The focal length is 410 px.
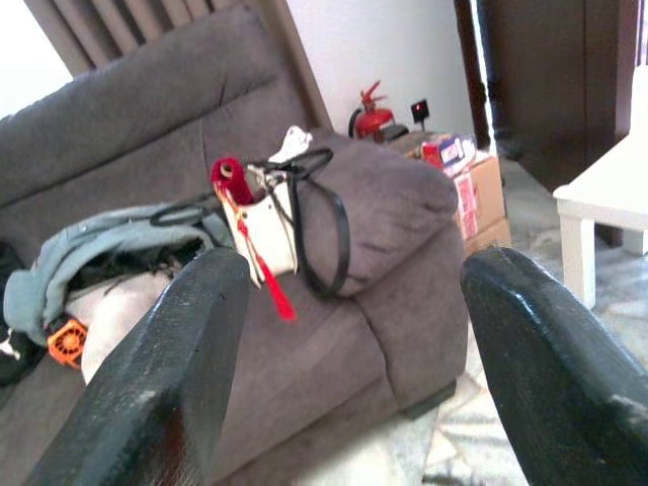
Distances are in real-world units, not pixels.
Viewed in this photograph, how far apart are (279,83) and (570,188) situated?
0.78 m

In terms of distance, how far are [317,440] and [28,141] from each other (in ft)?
3.29

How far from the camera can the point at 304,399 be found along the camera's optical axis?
2.450ft

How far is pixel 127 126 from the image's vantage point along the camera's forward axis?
1.05 meters

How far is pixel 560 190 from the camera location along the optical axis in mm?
936

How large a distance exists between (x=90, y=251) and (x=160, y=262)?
137 mm

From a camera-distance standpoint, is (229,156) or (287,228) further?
(229,156)

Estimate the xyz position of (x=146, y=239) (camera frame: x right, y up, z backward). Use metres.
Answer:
(-0.364, 0.006, -0.833)

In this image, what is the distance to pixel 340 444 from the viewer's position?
88.9cm

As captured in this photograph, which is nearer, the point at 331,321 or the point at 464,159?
the point at 331,321

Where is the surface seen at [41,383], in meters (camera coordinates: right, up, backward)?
(-0.565, -0.279, -0.814)

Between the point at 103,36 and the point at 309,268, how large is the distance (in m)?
1.07

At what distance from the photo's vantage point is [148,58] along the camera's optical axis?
3.428 ft

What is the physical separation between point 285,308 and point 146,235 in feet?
1.21

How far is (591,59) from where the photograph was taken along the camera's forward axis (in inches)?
41.36

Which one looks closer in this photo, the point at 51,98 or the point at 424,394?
the point at 424,394

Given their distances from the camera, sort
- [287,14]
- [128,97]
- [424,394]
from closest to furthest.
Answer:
[424,394]
[128,97]
[287,14]

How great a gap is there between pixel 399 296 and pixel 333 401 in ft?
0.77

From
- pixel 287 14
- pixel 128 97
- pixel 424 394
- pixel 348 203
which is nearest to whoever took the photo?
pixel 348 203

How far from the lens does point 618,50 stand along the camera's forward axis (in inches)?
37.17

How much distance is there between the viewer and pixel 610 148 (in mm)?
1071

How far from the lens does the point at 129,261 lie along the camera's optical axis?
2.646ft

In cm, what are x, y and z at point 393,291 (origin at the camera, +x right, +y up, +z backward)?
(12.3, -9.1, -76.7)
